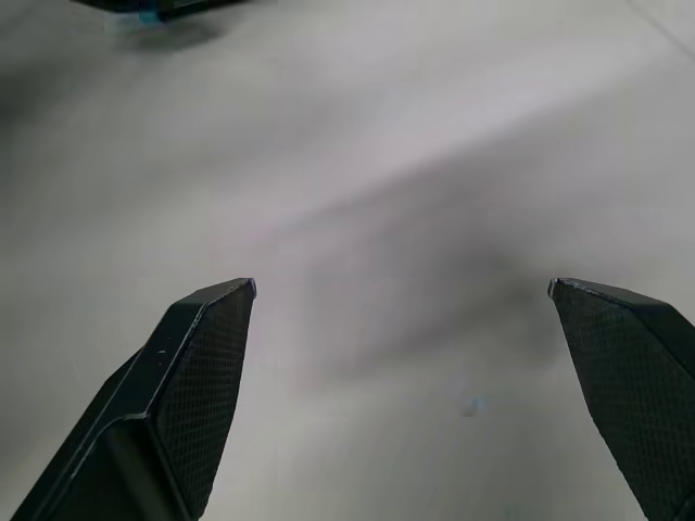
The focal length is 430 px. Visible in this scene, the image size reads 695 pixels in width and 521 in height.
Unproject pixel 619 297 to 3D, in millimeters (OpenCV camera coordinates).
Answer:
(52, 7, 79)

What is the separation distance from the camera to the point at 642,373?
70 millimetres

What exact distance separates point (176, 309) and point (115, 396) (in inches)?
0.74

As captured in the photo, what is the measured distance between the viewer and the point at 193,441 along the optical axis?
6.7 centimetres

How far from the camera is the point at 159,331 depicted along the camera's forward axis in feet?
0.226

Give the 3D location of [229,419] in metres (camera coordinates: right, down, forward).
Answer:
(-0.022, 0.031, 0.082)

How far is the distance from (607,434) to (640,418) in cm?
1.1

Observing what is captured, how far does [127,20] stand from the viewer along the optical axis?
27.9cm

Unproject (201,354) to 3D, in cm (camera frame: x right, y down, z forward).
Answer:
(-2.3, 1.5, 7.0)

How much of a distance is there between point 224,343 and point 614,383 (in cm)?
7.2

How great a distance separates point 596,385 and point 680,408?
0.070 feet

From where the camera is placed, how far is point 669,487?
0.064 meters

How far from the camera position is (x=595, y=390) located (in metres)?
0.084

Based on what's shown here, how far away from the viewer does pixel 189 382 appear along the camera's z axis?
0.216ft

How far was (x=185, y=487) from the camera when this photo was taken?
0.212 ft

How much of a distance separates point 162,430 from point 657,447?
0.075m

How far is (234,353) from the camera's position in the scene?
0.283 ft
